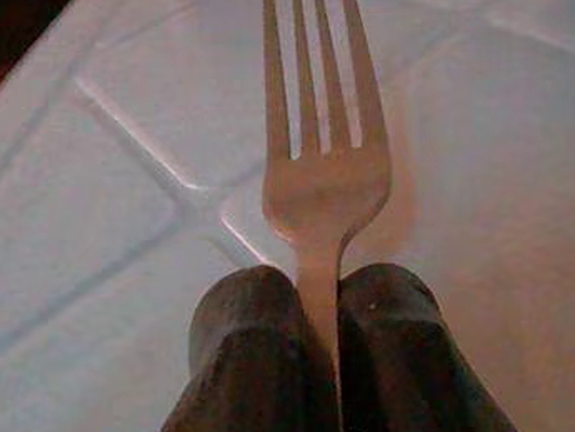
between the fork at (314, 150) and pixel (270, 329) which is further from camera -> fork at (314, 150)
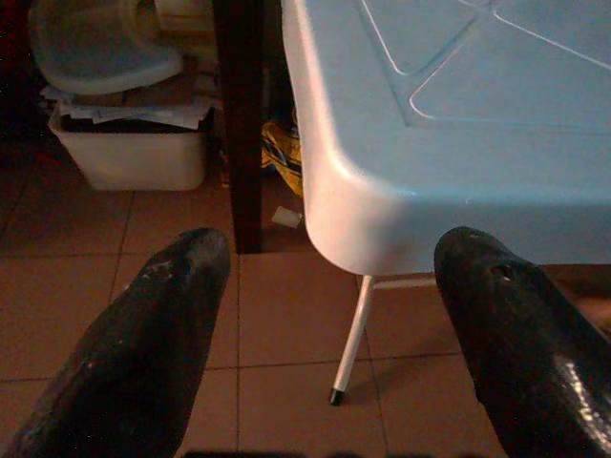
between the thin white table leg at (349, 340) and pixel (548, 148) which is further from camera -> thin white table leg at (349, 340)
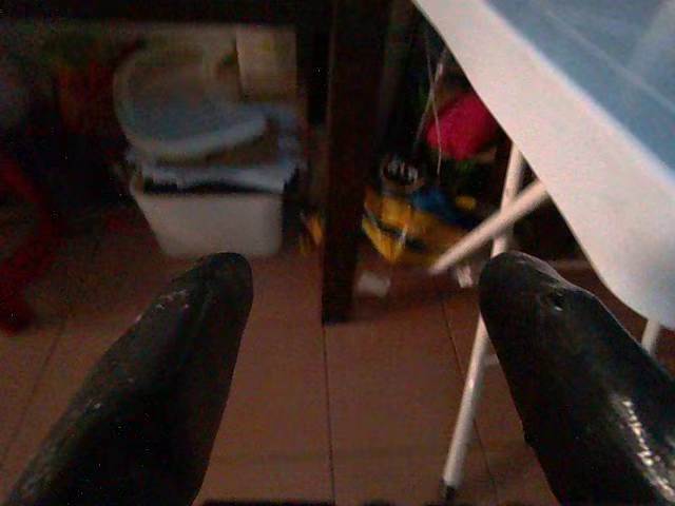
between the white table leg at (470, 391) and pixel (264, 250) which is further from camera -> pixel (264, 250)
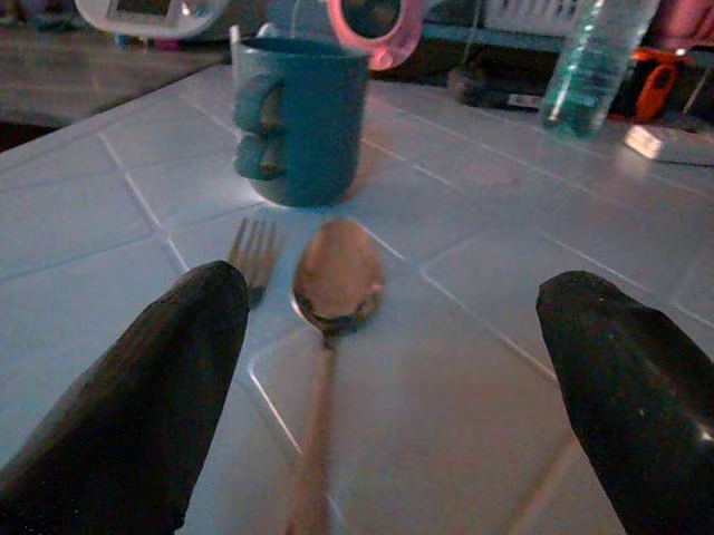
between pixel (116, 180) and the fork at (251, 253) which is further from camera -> pixel (116, 180)
